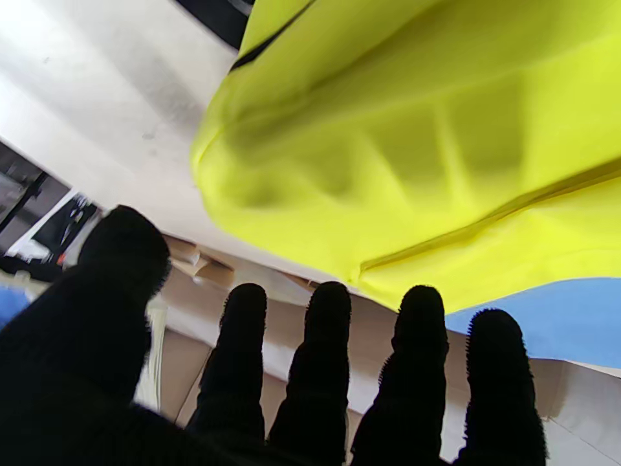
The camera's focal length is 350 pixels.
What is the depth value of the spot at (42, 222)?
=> 123.9 cm.
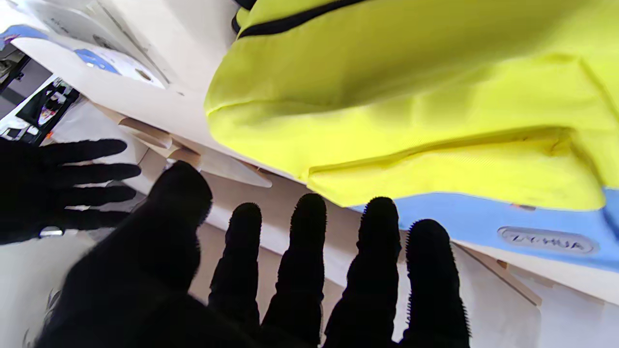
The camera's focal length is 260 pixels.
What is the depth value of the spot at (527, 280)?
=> 52.9 cm.
